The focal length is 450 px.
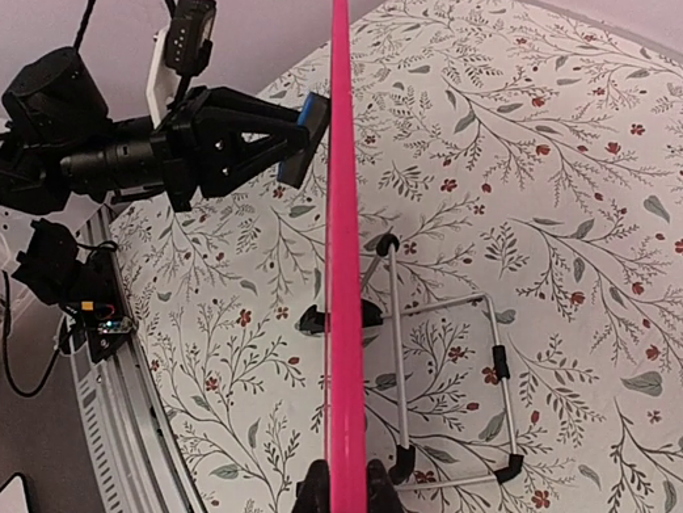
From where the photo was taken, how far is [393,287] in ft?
1.31

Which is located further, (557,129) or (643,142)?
(557,129)

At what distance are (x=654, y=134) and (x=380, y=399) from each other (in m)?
0.37

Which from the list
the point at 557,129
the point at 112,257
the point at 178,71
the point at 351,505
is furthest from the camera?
the point at 112,257

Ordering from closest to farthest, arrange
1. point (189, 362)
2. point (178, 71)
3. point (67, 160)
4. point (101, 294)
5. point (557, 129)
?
point (178, 71) → point (67, 160) → point (557, 129) → point (189, 362) → point (101, 294)

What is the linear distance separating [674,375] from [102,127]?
0.47 metres

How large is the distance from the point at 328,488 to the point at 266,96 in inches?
26.32

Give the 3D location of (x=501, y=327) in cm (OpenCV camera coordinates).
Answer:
(12.9, 5.8, 34.3)

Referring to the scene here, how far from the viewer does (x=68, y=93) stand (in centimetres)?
26.0

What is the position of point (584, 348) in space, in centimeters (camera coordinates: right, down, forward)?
(18.6, 7.1, 30.5)

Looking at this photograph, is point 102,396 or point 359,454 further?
point 102,396

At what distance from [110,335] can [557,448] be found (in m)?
0.51

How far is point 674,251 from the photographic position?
1.003 feet

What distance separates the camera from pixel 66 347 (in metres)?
0.56

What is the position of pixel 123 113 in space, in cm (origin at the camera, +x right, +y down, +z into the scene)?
(-34.9, -22.8, 63.3)

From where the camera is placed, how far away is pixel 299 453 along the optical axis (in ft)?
1.16

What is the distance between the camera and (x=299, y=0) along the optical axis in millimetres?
677

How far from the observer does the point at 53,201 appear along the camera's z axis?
1.061ft

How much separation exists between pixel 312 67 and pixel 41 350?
0.62m

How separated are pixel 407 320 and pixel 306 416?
12.1cm

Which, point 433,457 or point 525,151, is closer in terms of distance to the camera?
point 433,457

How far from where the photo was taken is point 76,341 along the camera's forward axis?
55.2 cm

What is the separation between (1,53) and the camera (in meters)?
0.47
